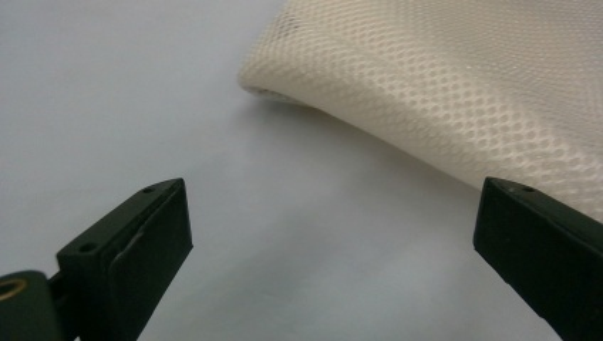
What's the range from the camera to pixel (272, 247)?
Approximately 15.5 centimeters
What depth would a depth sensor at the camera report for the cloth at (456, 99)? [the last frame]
Approximately 13.2 centimeters
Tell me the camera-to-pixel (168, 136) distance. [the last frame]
Approximately 18.0 centimeters
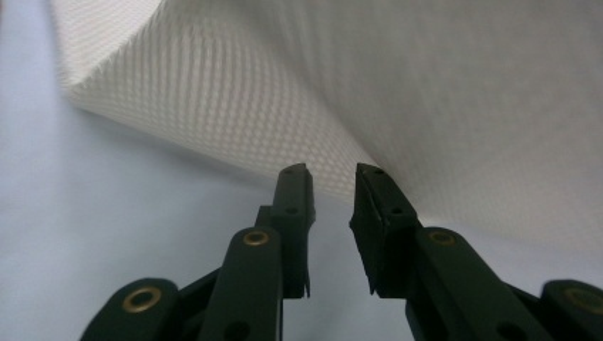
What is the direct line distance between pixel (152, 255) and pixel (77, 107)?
Approximately 9.9 centimeters
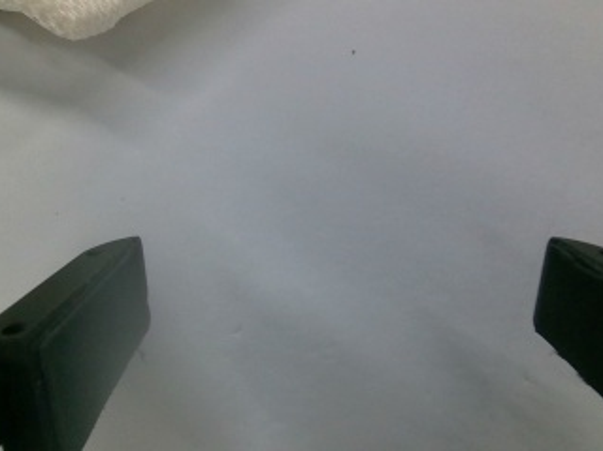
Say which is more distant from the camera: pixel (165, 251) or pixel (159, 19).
Pixel (159, 19)
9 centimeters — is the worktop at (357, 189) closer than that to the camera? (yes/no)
No
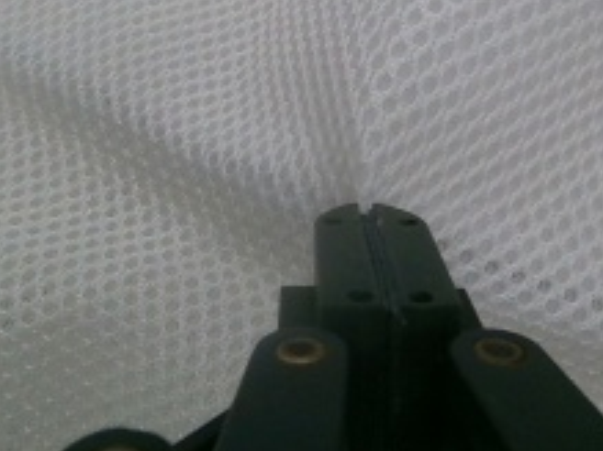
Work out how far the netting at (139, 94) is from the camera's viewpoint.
Approximately 16.4 centimeters
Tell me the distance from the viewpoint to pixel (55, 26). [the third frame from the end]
Approximately 20.1 centimeters
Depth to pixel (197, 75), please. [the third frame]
Approximately 18.6 centimeters
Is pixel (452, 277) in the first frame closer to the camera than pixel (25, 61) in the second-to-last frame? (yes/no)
Yes
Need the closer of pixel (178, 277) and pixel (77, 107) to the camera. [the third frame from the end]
Pixel (178, 277)
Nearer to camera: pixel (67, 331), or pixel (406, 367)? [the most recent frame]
Pixel (406, 367)
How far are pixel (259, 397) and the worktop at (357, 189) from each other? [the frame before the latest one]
Approximately 8.1 centimeters
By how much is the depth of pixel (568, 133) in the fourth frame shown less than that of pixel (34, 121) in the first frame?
4.6 centimeters
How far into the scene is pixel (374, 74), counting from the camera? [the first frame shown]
Approximately 14.4 centimeters
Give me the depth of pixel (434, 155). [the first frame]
Approximately 13.7 centimeters
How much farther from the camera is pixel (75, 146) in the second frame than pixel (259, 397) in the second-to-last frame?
4.5 centimeters
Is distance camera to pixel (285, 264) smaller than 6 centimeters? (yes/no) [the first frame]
No
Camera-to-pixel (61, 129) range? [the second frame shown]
Approximately 16.6 centimeters
